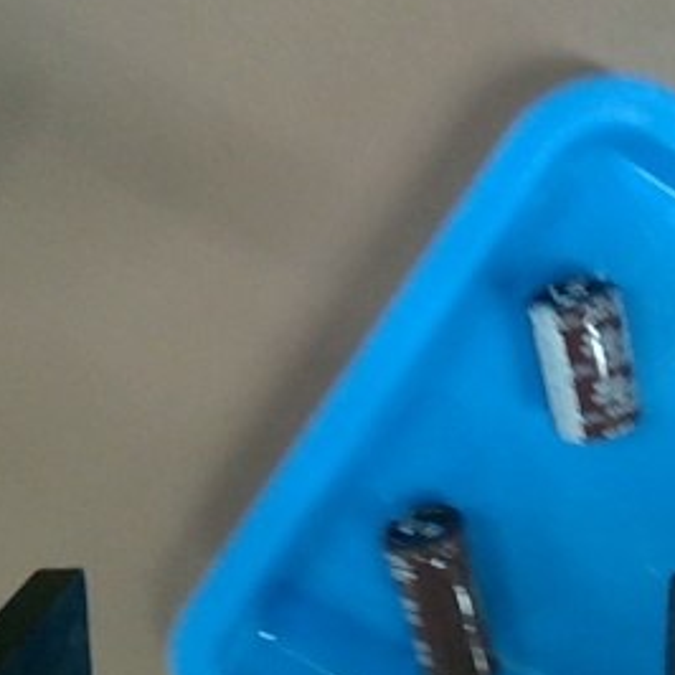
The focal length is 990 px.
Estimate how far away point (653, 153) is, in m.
0.30
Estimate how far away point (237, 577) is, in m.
0.32
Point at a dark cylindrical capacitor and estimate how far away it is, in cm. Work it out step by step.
Location: (427, 554)
Edge pixels: (406, 612), (475, 595)
Span in pixels = √((475 - 406)² + (612 - 595)²) = 71 px
Physical span ≈ 2.4 cm
Distance from the camera = focal length · physical span / span in pixels = 990 · 2.4 / 71 = 33.5 cm
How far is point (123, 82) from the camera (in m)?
0.32
